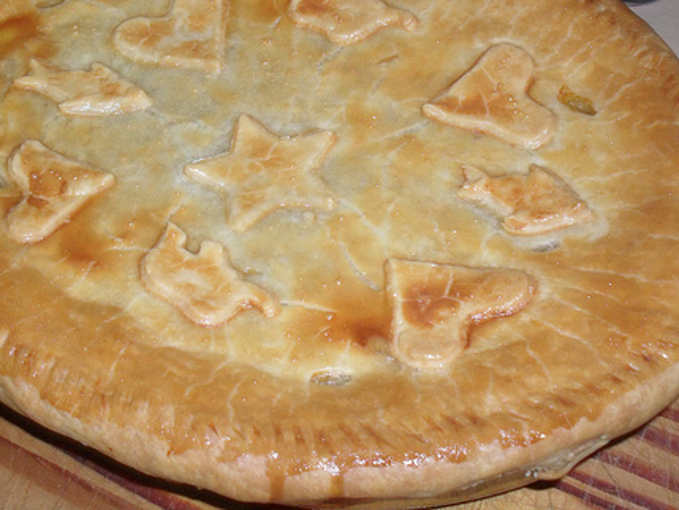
depth separation the spot at x=667, y=311 to the pastry heart decoration at x=181, y=30: 8.6 centimeters
straight-line distance the pastry star decoration at x=266, y=173 to the pastry heart decoration at x=181, y=30: 8.6 centimeters
the spot at x=377, y=333 depth value: 55.8 centimeters
the pastry star decoration at x=266, y=173 observed depth: 59.4 centimeters
the spot at x=667, y=311 → the spot at x=173, y=372 length: 18.7 centimeters
